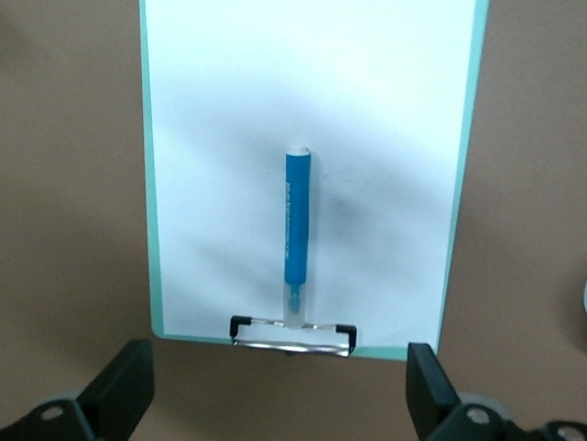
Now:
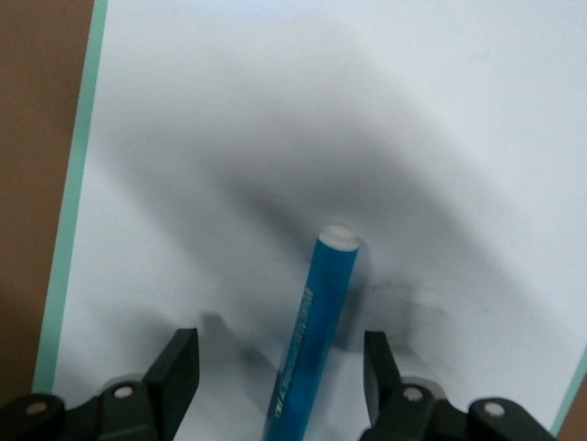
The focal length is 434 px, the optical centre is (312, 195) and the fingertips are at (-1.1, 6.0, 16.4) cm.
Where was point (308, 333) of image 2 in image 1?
[292, 207]
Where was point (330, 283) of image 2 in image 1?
[297, 175]
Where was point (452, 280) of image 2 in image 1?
[366, 162]
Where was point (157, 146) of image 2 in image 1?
[191, 120]
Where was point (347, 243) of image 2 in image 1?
[302, 152]
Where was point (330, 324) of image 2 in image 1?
[303, 198]
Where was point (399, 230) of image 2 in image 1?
[330, 140]
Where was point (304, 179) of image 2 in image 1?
[273, 124]
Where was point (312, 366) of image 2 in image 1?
[299, 225]
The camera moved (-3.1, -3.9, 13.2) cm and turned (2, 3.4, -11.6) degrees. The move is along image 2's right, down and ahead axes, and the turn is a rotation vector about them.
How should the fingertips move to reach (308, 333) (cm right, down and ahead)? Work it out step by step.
In image 1: (292, 207)
Lens distortion: small
With the camera's turn undone = (292, 207) rotated by (-2, -3.4, 11.6) degrees = (263, 215)
Shift in y = 215 − 333 = -118 px
Pixels from centre = 215 − 195 = 20 px
Depth = (focal length × move down − pixels from centre × move ahead) / shift = (434 × (-3.9) − 20 × 13.2) / (-118) = (-1692.6 − 264) / (-118) = -1956.6 / (-118) = 16.6 cm
Right of the camera = (x − centre x) × depth / focal length = (308 − 312) × 16.6 / 434 = -0.2 cm
Down from the camera = (y − centre y) × depth / focal length = (333 − 195) × 16.6 / 434 = 5.3 cm
Offset = (right, down, depth) − fingertips = (-0.2, 5.3, 16.6) − (-1.1, 6.0, 16.4) = (0.9, -0.7, 0.2) cm
Would the fingertips close on that exact spot? yes
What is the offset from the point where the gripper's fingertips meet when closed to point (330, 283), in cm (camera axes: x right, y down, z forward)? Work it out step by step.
In image 1: (297, 175)
Lens distortion: small
With the camera's turn undone = (297, 175) rotated by (-2, -3.4, 11.6) degrees = (274, 185)
Shift in y = 185 − 283 = -98 px
Pixels from centre = 185 − 195 = -10 px
Depth = (focal length × move down − pixels from centre × move ahead) / shift = (434 × (-3.9) − (-10) × 13.2) / (-98) = (-1692.6 − (-132)) / (-98) = -1560.6 / (-98) = 15.9 cm
Right of the camera = (x − centre x) × depth / focal length = (330 − 312) × 15.9 / 434 = 0.7 cm
Down from the camera = (y − centre y) × depth / focal length = (283 − 195) × 15.9 / 434 = 3.2 cm
Offset = (right, down, depth) − fingertips = (0.7, 3.2, 15.9) − (-1.1, 6.0, 16.4) = (1.8, -2.8, -0.5) cm
Would the fingertips close on that exact spot? no
